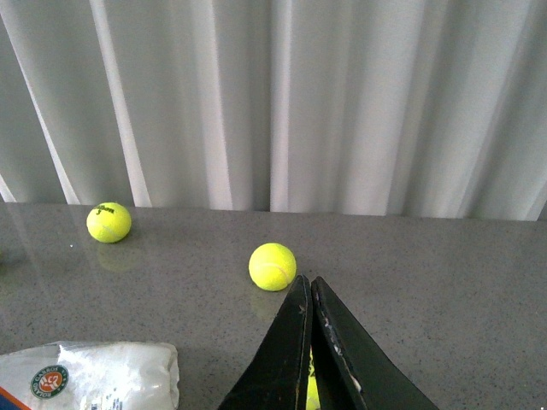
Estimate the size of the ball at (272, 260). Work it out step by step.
Actual span ≈ 6.6 cm
Edge pixels: (272, 243), (272, 290)
Span in pixels = 290 − 243 = 47 px
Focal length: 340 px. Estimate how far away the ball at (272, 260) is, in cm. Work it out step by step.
Depth = focal length × actual span / span in pixels = 340 × 6.6 / 47 = 47.7 cm
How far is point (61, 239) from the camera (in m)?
0.62
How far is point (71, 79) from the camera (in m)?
0.60
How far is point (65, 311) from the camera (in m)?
0.47
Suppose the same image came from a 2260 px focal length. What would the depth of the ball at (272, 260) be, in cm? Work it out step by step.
Depth = focal length × actual span / span in pixels = 2260 × 6.6 / 47 = 317.4 cm
